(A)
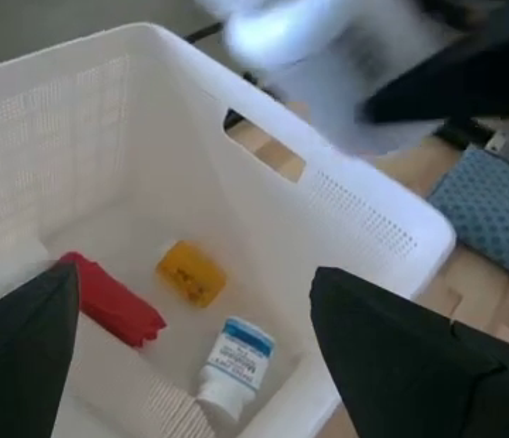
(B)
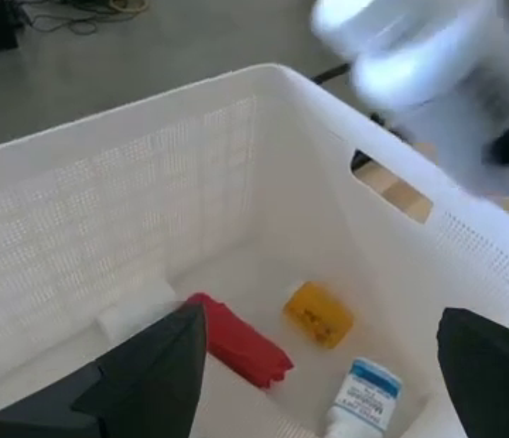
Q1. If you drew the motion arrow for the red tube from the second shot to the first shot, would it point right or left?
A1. left

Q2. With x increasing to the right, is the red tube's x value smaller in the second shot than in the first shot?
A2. no

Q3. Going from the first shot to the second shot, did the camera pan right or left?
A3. left

